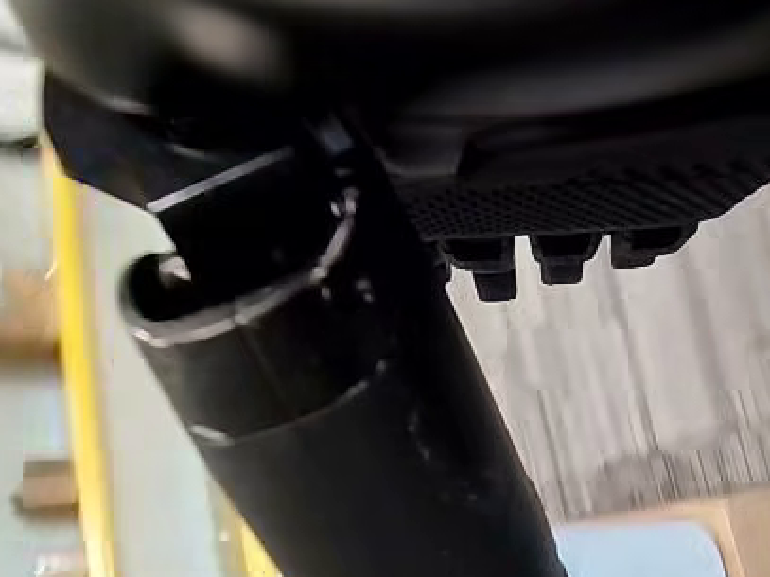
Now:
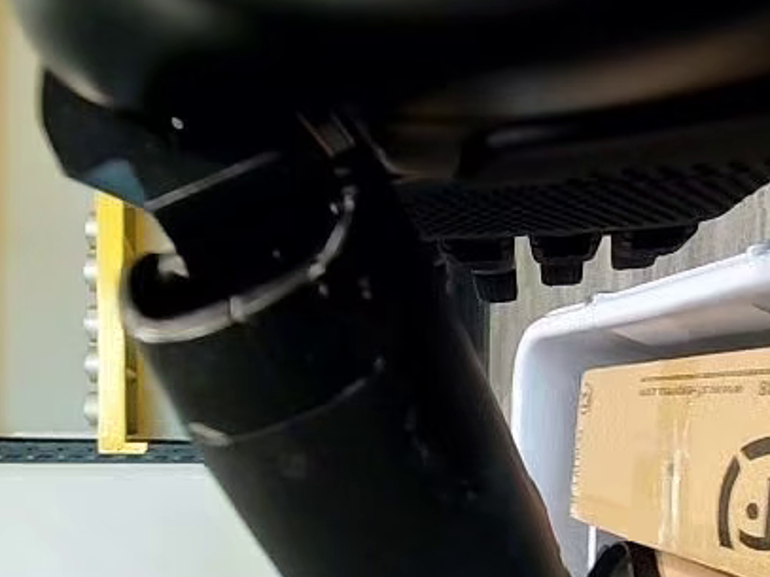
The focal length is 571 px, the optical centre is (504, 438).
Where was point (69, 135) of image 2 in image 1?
on the gripper
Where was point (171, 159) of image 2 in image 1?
on the gripper
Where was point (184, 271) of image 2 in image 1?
on the gripper
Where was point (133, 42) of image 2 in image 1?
on the gripper
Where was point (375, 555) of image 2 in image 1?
on the gripper
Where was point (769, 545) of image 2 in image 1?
out of view
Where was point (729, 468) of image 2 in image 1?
out of view
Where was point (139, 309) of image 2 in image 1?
on the gripper
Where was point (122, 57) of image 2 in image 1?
on the gripper
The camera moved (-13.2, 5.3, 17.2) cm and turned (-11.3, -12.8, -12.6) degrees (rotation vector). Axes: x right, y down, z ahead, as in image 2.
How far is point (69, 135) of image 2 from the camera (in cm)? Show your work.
Match in image 1: it moves with the camera, so can't triangulate
Depth ≈ 5.8 cm
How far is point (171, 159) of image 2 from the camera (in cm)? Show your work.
Match in image 1: it moves with the camera, so can't triangulate
Depth ≈ 5.6 cm
